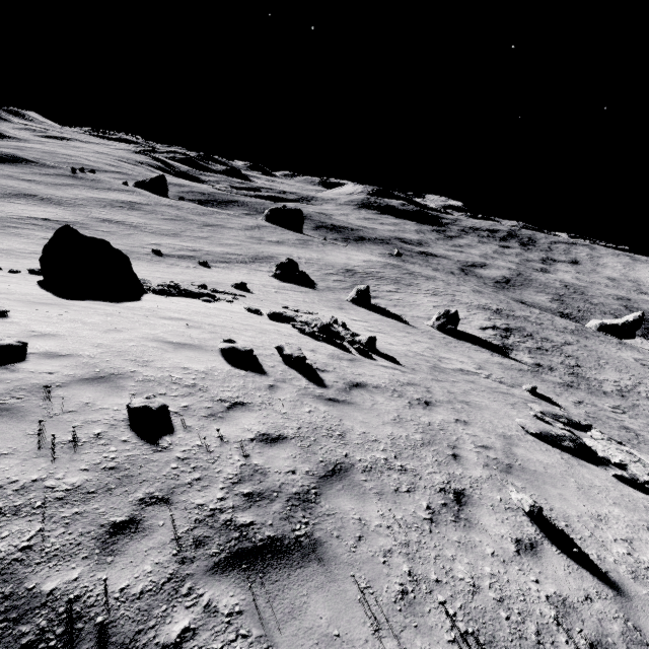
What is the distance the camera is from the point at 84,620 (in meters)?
2.41

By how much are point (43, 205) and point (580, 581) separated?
76.0 metres

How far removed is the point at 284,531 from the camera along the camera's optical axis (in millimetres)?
3654

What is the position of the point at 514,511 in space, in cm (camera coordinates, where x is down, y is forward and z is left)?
(317, 550, -322)

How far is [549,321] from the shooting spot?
47031 millimetres

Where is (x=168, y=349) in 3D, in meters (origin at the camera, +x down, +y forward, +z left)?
(0.57, 7.44, 3.57)

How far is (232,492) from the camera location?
12.9ft

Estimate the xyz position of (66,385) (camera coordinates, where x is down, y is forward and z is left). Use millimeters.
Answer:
(930, 4918, 3911)

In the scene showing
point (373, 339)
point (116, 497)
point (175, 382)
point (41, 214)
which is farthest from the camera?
point (41, 214)

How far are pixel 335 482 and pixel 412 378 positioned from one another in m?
7.76

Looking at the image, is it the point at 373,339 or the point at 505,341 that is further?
the point at 505,341

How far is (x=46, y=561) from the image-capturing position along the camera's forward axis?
2.64 m

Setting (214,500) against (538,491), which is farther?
(538,491)

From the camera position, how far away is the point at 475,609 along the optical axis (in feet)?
11.6

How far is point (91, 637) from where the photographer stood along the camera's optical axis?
2342 millimetres

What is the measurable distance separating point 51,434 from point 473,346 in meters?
28.8

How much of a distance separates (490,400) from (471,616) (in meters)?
10.5

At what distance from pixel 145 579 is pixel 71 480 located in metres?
1.40

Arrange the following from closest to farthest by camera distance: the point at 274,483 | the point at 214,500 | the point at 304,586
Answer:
1. the point at 304,586
2. the point at 214,500
3. the point at 274,483

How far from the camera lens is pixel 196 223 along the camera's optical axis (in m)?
68.7

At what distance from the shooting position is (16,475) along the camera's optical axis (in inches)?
128

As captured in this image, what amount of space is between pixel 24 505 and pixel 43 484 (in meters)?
0.26

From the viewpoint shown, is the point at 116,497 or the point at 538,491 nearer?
the point at 116,497
